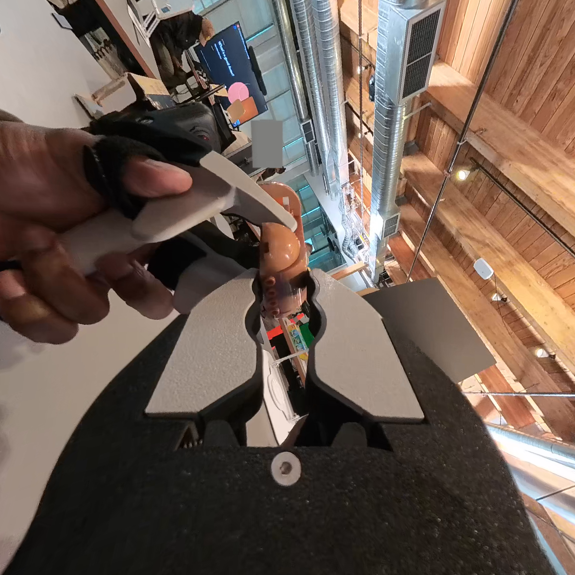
[INFO] straight-line distance the point at [325, 342] to the point at [448, 468] (m): 0.04
[INFO] real distance the point at [391, 132] to the point at [223, 116] (m): 2.04
[INFO] the point at [545, 460]–the point at [391, 74] distance (m): 4.88
[INFO] the point at [448, 468] distance from viewpoint (m): 0.05
[INFO] camera-nearest of the point at [396, 208] and the point at [325, 342]: point at [325, 342]
[INFO] the point at [391, 132] depth value (m): 3.09
[INFO] nearer of the point at [391, 74] and the point at [545, 460]: point at [391, 74]
[INFO] camera-to-point at [223, 116] distance (m): 2.16
